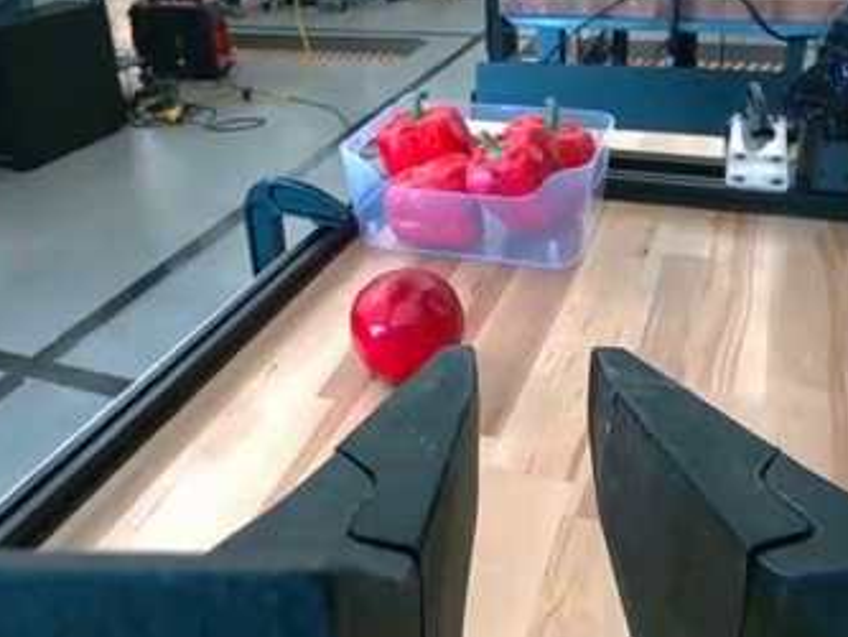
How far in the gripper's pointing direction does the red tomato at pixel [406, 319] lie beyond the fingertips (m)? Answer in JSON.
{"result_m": 0.331}
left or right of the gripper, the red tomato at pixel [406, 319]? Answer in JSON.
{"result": "left"}
